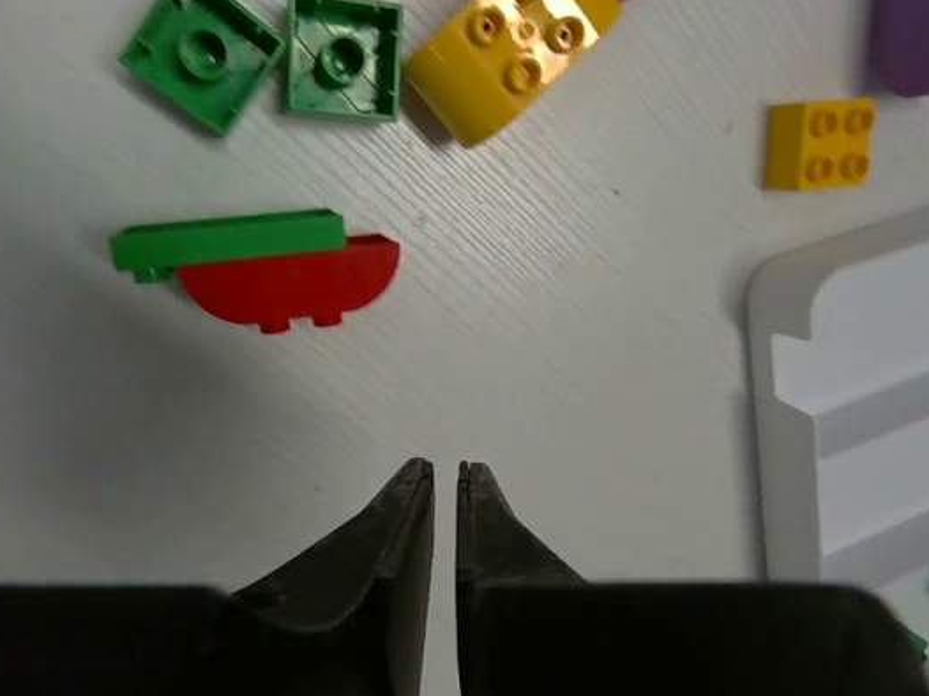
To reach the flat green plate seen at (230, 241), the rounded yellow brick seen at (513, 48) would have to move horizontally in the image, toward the left.
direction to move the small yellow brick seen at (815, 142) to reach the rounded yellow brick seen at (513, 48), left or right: left
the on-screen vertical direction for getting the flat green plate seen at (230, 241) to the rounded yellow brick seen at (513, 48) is up
